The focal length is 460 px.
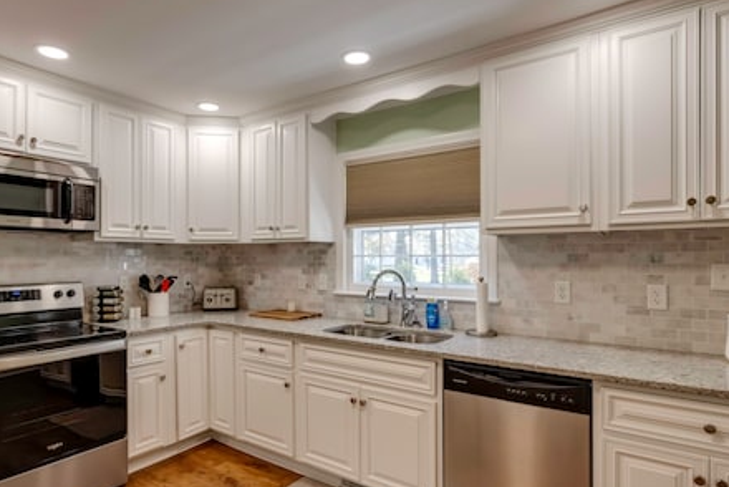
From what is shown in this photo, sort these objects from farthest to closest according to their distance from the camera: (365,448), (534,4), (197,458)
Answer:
(197,458) → (365,448) → (534,4)

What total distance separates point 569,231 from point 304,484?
80.4 inches

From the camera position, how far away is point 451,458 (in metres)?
2.21

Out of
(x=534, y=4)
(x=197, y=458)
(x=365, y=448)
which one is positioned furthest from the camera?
(x=197, y=458)

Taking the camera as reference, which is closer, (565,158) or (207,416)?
(565,158)

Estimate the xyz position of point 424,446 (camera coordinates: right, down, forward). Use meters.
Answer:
(0.29, 1.00, 2.29)

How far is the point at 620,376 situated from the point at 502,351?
1.66ft

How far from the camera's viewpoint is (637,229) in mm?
2138

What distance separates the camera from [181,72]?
2.70 m

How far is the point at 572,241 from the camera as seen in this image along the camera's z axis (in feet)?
8.19

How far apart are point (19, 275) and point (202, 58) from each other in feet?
5.78

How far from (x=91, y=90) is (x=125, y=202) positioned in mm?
736

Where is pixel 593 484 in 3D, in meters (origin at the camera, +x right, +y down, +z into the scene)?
(0.91, 0.96, 1.89)

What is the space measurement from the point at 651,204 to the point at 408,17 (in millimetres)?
1342

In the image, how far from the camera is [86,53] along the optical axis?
242 centimetres

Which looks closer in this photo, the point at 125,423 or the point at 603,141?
the point at 603,141

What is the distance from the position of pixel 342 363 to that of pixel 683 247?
1752mm

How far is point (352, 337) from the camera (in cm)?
259

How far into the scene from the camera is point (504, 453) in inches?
81.4

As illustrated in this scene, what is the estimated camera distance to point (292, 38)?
7.64ft

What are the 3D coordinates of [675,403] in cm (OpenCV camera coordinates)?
(112, 58, 175)

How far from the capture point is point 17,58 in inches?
96.2

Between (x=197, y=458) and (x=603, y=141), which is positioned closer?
(x=603, y=141)
